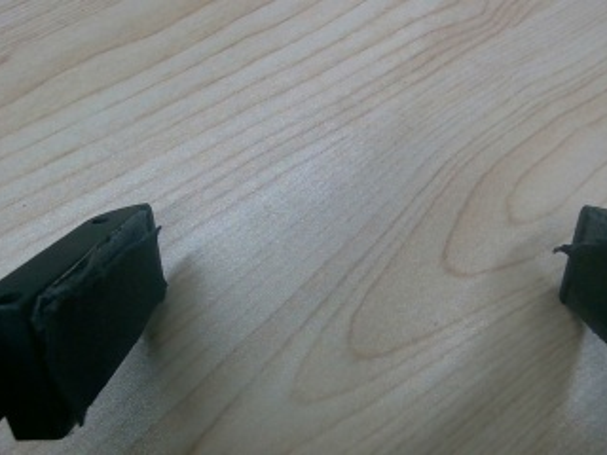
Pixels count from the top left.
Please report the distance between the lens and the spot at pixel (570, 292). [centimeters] approx. 8.8 centimeters
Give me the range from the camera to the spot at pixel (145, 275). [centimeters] approx. 8.1 centimeters
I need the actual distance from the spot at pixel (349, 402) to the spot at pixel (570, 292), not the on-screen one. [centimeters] approx. 5.5 centimeters
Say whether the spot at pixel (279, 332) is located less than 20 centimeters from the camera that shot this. yes
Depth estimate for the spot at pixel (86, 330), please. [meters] approx. 0.065 meters
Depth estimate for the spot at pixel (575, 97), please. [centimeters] approx. 11.6 centimeters
